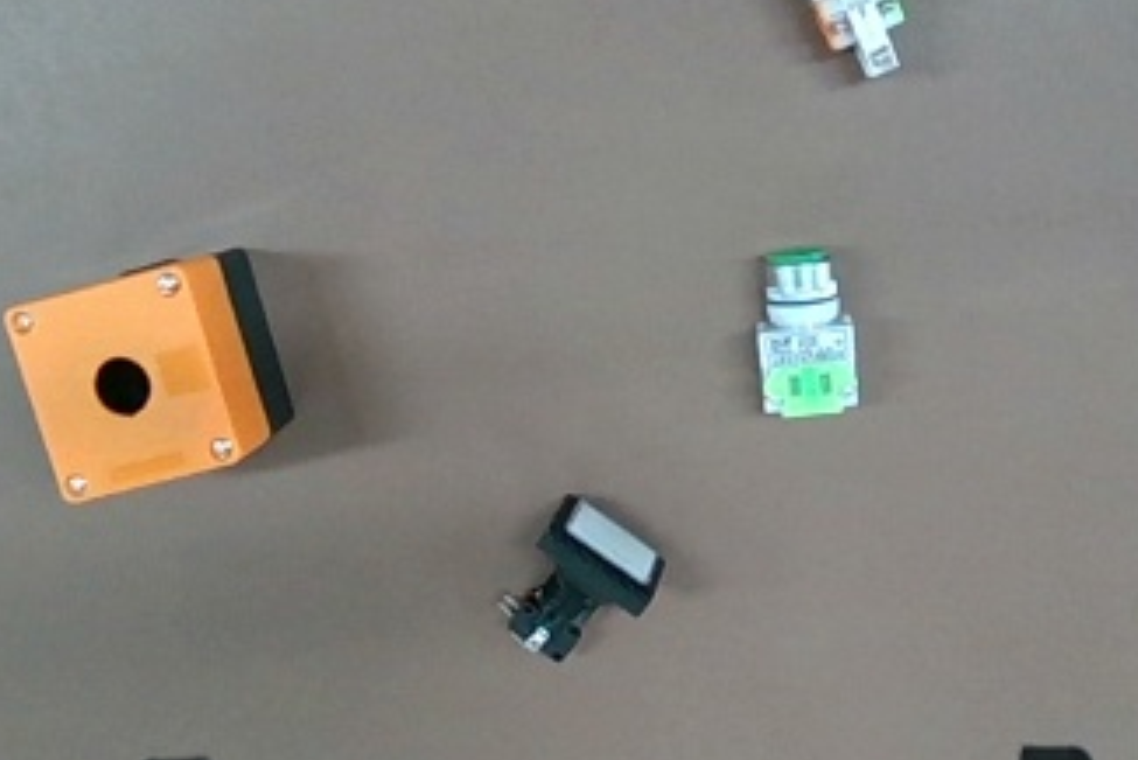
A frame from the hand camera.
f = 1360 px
In camera coordinates, the green-tipped switch has a depth of 528 mm.
The physical length of the green-tipped switch comes to roughly 64 mm.
Straight-line distance, the orange box at pixel x=152, y=369 to the green-tipped switch at pixel x=807, y=344: 244 mm.
The span of the green-tipped switch from edge to edge is 37 mm.
The distance between the lens and the orange box is 496 mm.
To fit around the orange box, the fingers should spread 88 mm.
